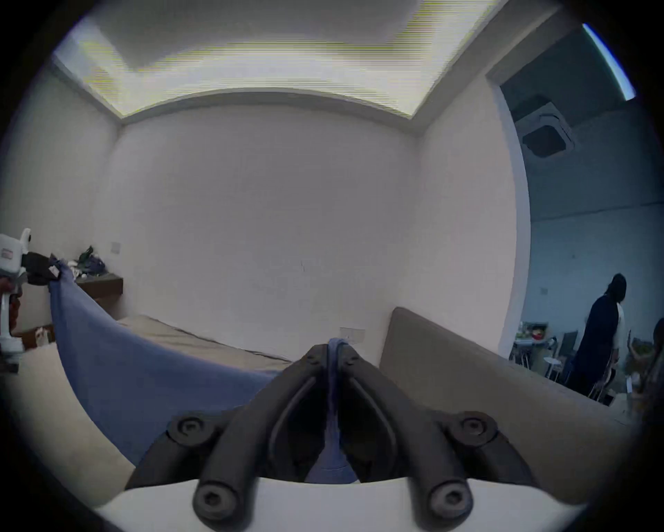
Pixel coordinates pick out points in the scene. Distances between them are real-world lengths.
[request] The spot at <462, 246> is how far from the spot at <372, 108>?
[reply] Straight line: 1.15 metres.
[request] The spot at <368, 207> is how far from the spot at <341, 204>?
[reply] Straight line: 0.18 metres.
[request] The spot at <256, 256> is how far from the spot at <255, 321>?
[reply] Straight line: 0.43 metres.
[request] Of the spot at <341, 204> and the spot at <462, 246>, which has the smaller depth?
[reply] The nearer one is the spot at <462, 246>.
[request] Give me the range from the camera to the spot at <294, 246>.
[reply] I'd say 1.22 metres.
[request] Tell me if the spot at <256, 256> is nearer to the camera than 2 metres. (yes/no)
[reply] Yes.
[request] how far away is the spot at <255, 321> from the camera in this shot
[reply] Around 1.21 metres.
